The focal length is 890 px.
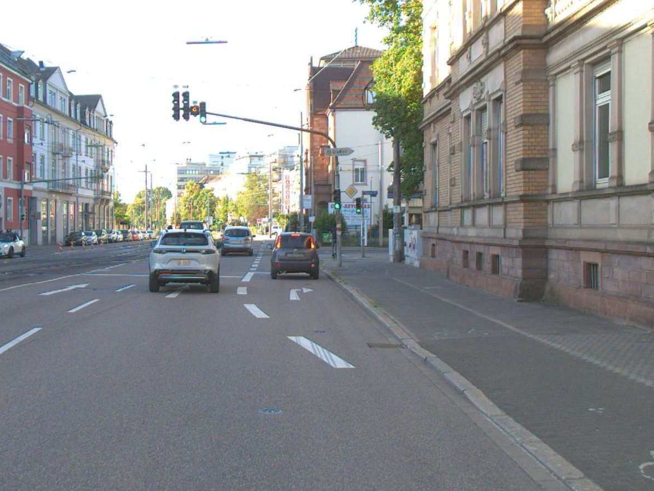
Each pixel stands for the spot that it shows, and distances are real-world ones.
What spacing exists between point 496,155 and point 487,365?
11902 mm

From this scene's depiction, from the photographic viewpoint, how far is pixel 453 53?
82.1ft

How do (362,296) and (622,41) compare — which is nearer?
(622,41)

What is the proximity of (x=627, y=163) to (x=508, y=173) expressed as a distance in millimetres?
5118

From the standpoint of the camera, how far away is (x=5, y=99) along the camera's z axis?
7576 cm

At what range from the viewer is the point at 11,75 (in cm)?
7779

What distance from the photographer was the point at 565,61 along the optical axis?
17482 millimetres

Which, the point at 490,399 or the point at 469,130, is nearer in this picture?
the point at 490,399

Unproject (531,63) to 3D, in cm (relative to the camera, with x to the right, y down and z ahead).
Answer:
(414, -352, 1840)

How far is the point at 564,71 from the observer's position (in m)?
17.8

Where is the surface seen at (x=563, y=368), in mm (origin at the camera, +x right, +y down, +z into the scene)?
(2463, 1213, 9521)

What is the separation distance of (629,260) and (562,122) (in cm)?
438

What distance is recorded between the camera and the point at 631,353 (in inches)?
407

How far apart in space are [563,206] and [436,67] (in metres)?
15.6

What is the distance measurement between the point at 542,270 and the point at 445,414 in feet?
37.4

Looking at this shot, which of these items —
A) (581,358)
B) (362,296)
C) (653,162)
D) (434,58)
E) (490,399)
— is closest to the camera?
(490,399)

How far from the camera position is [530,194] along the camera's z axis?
1837 cm

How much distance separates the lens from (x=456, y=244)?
83.2 ft

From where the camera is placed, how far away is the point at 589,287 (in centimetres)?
1613

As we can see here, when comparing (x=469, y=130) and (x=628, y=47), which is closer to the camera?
(x=628, y=47)

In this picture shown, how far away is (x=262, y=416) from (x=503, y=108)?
49.7 ft

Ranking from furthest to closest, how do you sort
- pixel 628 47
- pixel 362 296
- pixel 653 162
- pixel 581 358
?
1. pixel 362 296
2. pixel 628 47
3. pixel 653 162
4. pixel 581 358

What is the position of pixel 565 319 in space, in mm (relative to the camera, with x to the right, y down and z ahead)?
(3768, 1112, 14421)
